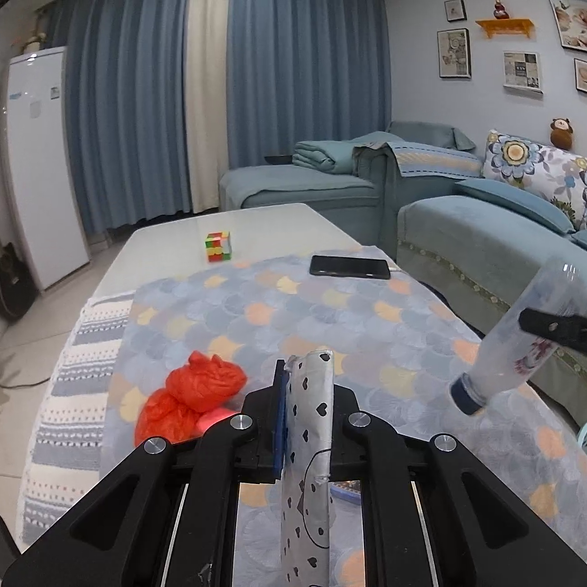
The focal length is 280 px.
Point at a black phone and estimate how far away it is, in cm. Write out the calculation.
Position in the image: (349, 267)
Edges: (310, 265), (389, 269)
Size in the image = sqrt((389 - 310)^2 + (269 - 265)^2) = 79 px
Physical size: about 16.6 cm
Depth = focal length * physical size / size in the image = 280 * 16.6 / 79 = 58.8 cm
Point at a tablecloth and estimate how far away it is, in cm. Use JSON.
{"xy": [344, 316], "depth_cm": 43.9}
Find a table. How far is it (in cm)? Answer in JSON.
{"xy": [173, 235], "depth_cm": 82.9}
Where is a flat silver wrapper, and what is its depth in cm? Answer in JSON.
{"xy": [306, 456], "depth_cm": 7.2}
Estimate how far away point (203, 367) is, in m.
0.270
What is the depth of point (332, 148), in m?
1.439
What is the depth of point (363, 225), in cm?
137.9
